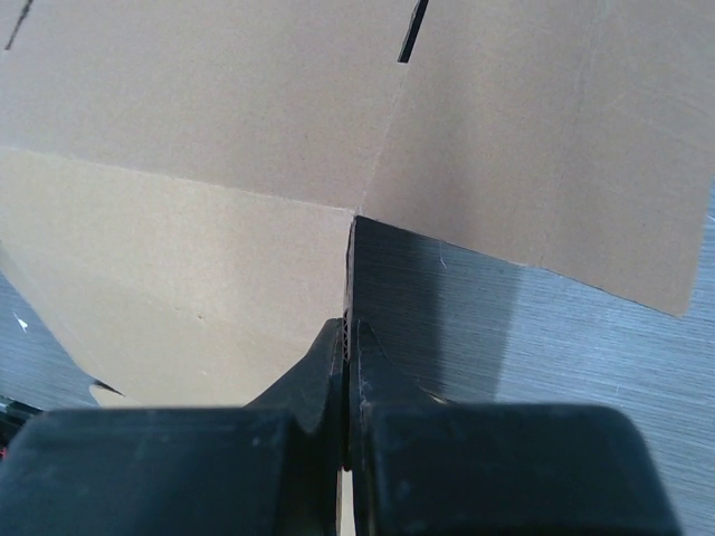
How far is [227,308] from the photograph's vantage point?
0.212 meters

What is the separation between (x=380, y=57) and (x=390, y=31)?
11 mm

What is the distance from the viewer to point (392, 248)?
0.295 m

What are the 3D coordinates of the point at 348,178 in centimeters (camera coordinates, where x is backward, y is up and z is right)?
(-15.4, 3.3, -0.1)

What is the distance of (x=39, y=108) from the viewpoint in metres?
0.225

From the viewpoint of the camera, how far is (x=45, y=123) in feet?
0.723

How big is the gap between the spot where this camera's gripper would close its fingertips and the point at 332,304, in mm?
30

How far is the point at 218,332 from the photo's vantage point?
228 millimetres

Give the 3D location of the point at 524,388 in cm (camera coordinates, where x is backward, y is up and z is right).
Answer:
(-29.4, -7.7, 11.6)

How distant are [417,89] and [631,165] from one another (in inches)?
3.06

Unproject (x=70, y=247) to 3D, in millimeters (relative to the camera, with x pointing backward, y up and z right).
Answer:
(-250, 15, -162)

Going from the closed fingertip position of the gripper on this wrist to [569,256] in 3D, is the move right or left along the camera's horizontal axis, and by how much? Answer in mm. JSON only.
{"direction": "right", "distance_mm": 74}

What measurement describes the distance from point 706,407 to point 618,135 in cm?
21.2

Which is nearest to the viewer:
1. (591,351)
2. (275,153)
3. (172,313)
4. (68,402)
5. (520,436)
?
(520,436)

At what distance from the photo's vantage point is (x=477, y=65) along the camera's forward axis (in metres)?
0.152

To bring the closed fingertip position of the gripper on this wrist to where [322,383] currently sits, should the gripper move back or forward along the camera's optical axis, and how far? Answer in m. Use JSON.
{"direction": "back", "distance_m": 0.060}

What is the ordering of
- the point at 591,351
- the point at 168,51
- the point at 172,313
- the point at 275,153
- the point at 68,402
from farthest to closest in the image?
the point at 68,402, the point at 591,351, the point at 172,313, the point at 168,51, the point at 275,153

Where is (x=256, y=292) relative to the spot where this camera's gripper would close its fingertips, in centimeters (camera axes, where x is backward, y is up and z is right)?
(-4.5, 0.9, -4.0)

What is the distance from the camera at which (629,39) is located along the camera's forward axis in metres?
0.148

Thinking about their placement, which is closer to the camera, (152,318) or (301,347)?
(301,347)

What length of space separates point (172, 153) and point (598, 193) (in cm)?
16.4

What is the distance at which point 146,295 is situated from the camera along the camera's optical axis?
240mm

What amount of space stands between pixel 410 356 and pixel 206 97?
0.698ft

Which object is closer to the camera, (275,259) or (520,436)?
(520,436)

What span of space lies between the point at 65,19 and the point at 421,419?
30.2 cm

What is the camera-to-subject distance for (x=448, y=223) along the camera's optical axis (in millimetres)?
145

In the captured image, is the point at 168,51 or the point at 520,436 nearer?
the point at 520,436
